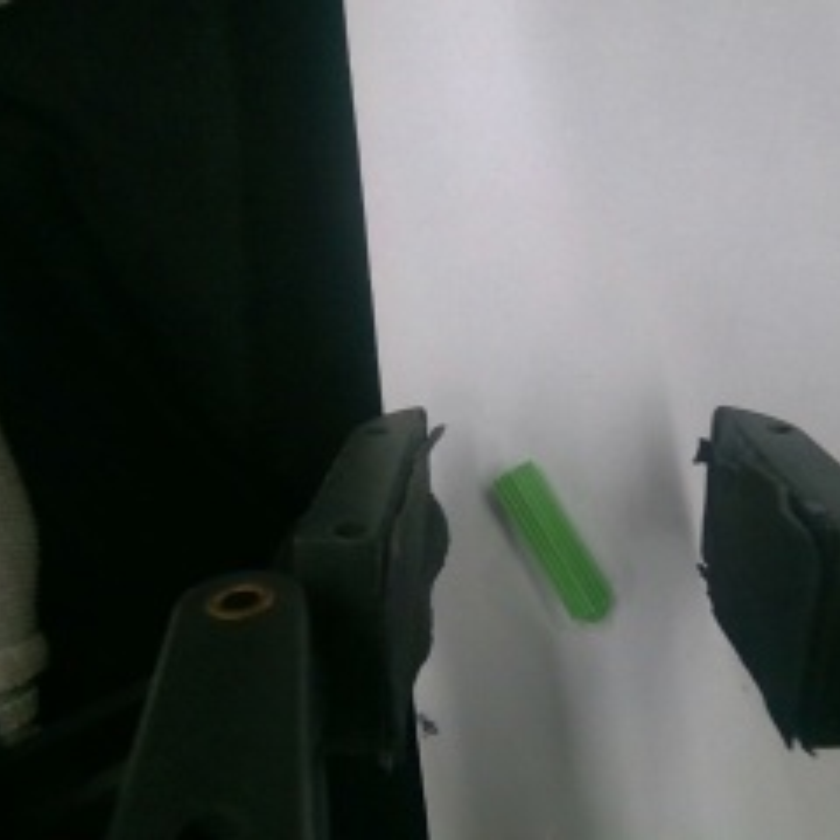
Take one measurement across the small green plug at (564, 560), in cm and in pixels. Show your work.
Physical size ≈ 2.6 cm
Opposite edges: (510, 470), (598, 617)
Size in pixels = √((598 - 510)² + (617 - 470)²) = 171 px
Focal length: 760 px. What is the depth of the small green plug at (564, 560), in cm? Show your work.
Depth = focal length × physical size / size in pixels = 760 × 2.6 / 171 = 11.6 cm
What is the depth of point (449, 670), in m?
0.12
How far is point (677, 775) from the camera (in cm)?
11.5
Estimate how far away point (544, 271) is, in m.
0.12
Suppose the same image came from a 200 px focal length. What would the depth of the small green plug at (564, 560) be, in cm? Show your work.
Depth = focal length × physical size / size in pixels = 200 × 2.6 / 171 = 3.0 cm
